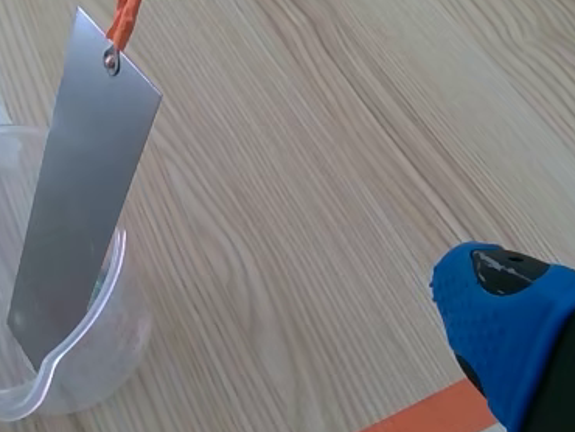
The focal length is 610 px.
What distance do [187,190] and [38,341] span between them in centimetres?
9.9

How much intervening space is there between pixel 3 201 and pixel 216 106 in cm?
11.8

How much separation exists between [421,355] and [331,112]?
0.130 meters

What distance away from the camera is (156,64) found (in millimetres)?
333

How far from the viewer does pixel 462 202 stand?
28.9 centimetres

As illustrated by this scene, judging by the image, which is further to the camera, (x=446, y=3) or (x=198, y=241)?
(x=446, y=3)

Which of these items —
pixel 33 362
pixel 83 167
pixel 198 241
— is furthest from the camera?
pixel 198 241

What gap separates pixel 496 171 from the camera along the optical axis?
296mm

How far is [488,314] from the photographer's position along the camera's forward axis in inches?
3.90

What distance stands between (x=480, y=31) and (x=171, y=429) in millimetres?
256

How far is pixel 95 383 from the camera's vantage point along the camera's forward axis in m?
0.226

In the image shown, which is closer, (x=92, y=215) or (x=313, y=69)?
(x=92, y=215)

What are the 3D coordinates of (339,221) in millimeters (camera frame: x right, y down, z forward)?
(24, 3, 287)

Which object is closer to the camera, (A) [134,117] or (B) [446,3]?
(A) [134,117]

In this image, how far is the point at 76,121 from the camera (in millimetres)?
186

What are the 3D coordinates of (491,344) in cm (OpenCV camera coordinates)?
(3.3, 2.1, 9.9)

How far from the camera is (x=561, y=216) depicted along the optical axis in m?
0.284

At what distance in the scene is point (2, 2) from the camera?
0.360 m

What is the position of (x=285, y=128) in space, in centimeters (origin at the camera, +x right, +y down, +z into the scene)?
(-0.2, -4.4, 31.1)

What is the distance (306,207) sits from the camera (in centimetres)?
29.0

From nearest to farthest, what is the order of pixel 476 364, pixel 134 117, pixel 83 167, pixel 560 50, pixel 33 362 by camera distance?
pixel 476 364, pixel 134 117, pixel 83 167, pixel 33 362, pixel 560 50

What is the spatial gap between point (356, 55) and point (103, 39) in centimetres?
18.6

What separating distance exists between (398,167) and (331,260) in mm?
59
